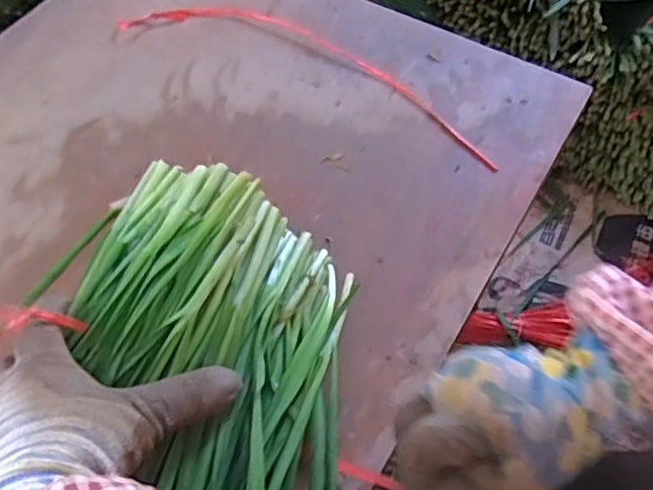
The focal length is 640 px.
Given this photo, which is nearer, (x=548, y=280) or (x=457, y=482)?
(x=457, y=482)

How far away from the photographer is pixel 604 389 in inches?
11.98

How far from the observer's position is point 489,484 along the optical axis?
0.311 m

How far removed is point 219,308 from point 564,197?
70.8 centimetres

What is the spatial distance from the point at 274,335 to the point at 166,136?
210mm

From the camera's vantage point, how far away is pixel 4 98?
54.0cm

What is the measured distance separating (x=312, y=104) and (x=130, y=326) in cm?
25.5

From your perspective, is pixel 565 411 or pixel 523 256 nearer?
pixel 565 411

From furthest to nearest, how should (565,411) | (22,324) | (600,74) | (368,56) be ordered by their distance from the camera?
(600,74)
(368,56)
(22,324)
(565,411)

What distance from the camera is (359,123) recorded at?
1.658 feet

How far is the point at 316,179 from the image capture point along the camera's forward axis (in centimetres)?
48.0

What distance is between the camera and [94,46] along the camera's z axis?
560mm

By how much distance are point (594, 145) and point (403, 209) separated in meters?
0.515

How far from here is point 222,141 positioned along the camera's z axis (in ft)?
1.649

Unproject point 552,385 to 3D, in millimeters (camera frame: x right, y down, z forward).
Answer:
(113, 70, 308)

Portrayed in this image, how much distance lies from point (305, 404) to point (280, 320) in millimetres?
52

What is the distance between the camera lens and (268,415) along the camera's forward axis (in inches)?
14.21

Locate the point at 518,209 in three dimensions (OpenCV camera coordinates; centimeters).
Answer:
(14.2, -2.7, 45.8)

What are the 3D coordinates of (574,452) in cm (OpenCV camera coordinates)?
(12.2, 10.2, 30.1)

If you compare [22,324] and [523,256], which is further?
[523,256]

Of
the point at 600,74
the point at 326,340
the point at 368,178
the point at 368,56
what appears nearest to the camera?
the point at 326,340

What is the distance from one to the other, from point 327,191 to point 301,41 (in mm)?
160

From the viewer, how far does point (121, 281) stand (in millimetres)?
355
